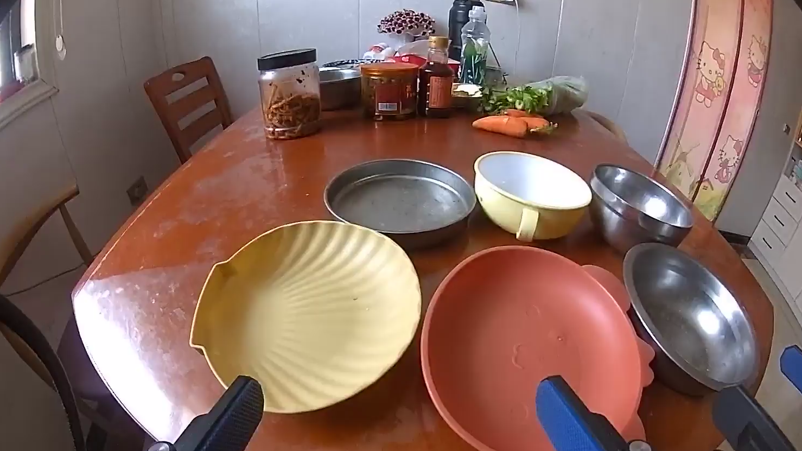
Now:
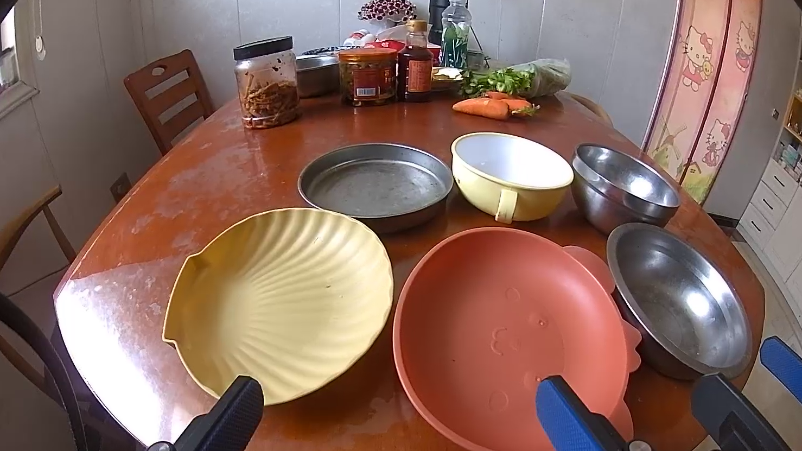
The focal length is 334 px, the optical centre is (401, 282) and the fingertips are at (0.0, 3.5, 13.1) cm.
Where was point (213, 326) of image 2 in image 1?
[241, 333]
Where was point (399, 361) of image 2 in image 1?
[427, 373]
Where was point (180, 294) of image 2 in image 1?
[208, 301]
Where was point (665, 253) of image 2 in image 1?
[678, 272]
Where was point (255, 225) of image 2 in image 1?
[283, 235]
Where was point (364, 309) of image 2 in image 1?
[392, 322]
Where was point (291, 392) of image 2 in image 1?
[319, 401]
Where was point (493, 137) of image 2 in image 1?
[514, 156]
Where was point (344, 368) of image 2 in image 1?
[373, 378]
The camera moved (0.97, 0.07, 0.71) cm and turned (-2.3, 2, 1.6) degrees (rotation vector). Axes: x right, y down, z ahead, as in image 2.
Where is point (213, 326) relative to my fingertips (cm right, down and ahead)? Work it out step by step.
Match in image 1: (241, 333)
Lens distortion: too large to triangulate
Depth by eye ≈ 18.6 cm
Right of the camera ≈ -11.9 cm
Down from the camera ≈ 2.8 cm
From the fingertips = (right, down, depth) − fingertips = (-11.9, 2.8, 18.6) − (0.0, 3.5, 13.1) = (-11.9, -0.7, 5.5) cm
Between the fingers? no
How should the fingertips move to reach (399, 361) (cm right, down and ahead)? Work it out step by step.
Match in image 1: (427, 373)
Lens distortion: too large to triangulate
Depth by eye ≈ 15.0 cm
Right of the camera = (x − centre x) × depth ÷ focal length = (399 − 401) × 15.0 ÷ 334 = -0.1 cm
Down from the camera = (y − centre y) × depth ÷ focal length = (361 − 282) × 15.0 ÷ 334 = 3.5 cm
From the fingertips = (right, down, depth) − fingertips = (-0.1, 3.5, 15.0) − (0.0, 3.5, 13.1) = (-0.1, 0.0, 1.9) cm
Between the fingers? no
